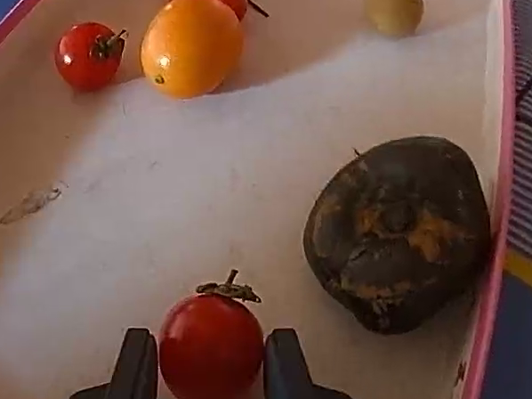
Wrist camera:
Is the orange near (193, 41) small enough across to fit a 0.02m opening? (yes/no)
no
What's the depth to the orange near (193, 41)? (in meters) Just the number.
0.180
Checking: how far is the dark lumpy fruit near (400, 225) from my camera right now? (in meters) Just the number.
0.125
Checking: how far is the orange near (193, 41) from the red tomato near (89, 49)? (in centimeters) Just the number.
4.3
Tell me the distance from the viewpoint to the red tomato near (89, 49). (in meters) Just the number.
0.197
